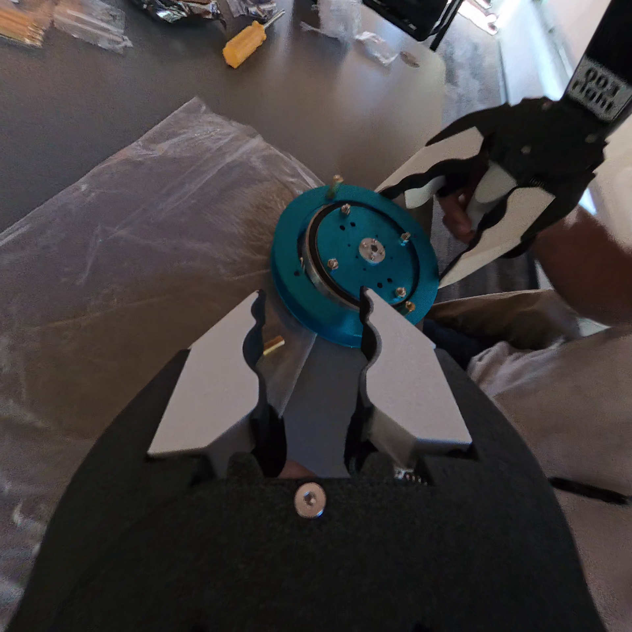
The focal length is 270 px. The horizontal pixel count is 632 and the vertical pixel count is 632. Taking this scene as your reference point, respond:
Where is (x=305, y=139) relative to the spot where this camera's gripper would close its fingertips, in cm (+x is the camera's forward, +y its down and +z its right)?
(9.7, -15.2, -1.0)

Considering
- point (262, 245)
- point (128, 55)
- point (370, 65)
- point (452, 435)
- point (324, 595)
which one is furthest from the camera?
point (370, 65)

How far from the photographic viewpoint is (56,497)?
110 mm

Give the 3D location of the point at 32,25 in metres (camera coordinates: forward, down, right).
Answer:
(0.190, -0.208, -0.203)

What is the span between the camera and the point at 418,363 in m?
0.086

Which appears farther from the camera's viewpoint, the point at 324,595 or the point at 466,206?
the point at 466,206

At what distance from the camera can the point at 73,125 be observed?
176mm

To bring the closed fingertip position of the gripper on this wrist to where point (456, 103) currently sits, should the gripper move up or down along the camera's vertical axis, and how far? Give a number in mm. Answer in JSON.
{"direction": "up", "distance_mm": 1799}

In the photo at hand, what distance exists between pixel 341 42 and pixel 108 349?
450mm

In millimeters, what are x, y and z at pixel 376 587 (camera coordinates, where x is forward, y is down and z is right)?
(40, 41, 9)

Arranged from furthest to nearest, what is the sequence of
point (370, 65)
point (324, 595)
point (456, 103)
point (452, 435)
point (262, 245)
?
point (456, 103)
point (370, 65)
point (262, 245)
point (452, 435)
point (324, 595)

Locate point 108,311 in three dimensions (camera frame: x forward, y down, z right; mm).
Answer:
(142, -2, -111)

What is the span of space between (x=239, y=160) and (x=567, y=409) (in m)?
0.392

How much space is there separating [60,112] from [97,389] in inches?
7.46

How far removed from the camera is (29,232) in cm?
14.4

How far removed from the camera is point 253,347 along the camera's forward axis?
100mm

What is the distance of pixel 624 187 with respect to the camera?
1.392m

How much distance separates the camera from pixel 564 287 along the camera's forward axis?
321mm

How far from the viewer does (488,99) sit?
2.567m

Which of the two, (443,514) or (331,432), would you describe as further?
(331,432)

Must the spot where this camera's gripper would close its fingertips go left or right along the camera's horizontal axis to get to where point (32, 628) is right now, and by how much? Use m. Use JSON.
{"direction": "left", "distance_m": 0.042}

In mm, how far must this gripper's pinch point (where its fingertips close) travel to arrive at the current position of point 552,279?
340

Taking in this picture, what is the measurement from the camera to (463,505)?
0.049 meters

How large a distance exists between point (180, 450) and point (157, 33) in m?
0.350

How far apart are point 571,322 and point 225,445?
52.0 cm

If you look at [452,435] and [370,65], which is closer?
[452,435]

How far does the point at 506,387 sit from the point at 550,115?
0.287 m
